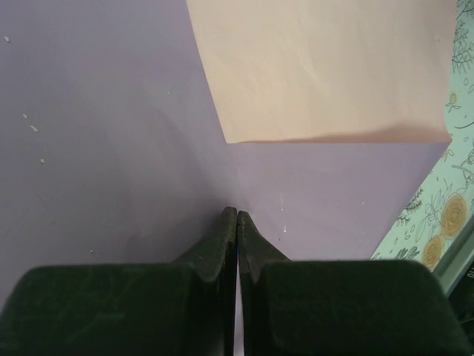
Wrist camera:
The axial distance from the jaws to the flower located at <455, 213> is 6 cm.
Seen from the wrist camera, the flower located at <455, 213> is offset from the fingertips by 20 cm right.
